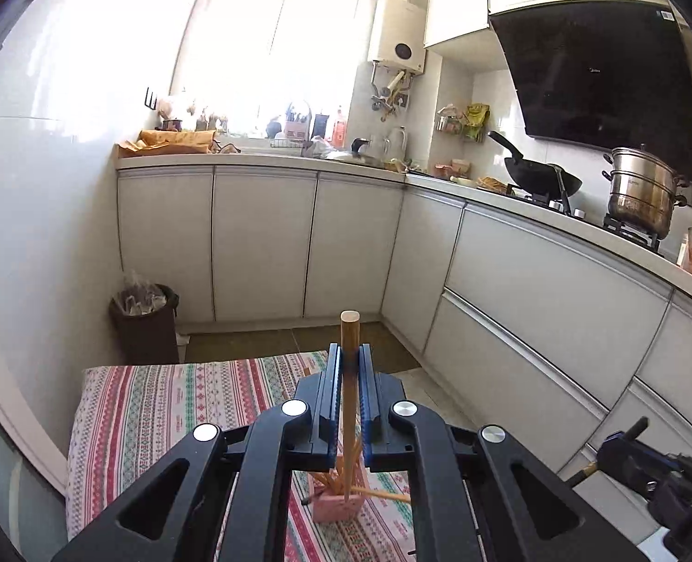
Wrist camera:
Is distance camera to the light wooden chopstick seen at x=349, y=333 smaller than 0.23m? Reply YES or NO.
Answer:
YES
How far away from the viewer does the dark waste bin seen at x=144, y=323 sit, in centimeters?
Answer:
75.6cm
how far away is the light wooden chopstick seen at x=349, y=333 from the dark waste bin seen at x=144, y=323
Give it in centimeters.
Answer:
92.8cm
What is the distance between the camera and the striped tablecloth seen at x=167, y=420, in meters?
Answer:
0.411m
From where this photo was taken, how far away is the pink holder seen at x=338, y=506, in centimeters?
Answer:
28.7cm
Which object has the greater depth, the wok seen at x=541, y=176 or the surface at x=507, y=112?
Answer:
The surface at x=507, y=112
